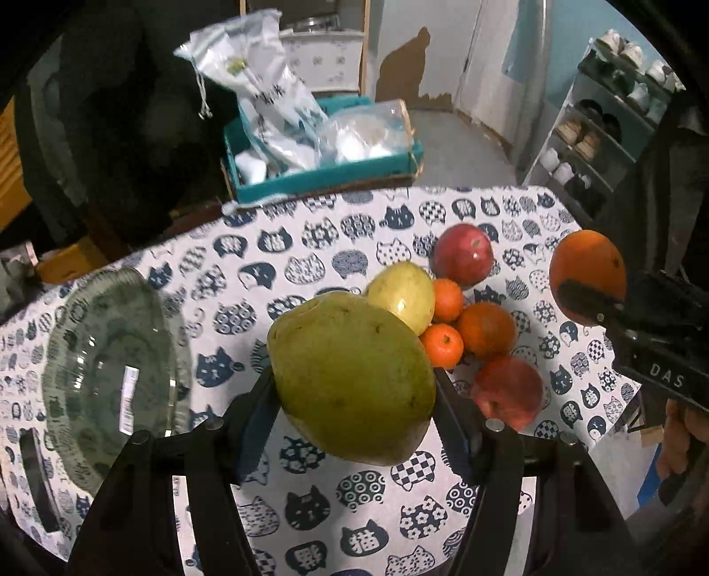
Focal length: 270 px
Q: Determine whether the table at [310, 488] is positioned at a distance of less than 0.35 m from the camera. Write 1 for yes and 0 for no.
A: 1
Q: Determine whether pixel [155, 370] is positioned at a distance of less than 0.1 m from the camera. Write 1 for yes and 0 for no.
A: 0
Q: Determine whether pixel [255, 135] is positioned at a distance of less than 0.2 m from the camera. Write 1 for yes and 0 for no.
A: 0
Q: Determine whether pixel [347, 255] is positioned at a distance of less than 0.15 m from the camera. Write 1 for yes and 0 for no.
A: 0
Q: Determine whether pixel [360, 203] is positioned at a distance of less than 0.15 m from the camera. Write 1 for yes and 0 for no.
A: 0
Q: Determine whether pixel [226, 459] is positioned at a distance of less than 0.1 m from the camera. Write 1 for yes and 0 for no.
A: 1
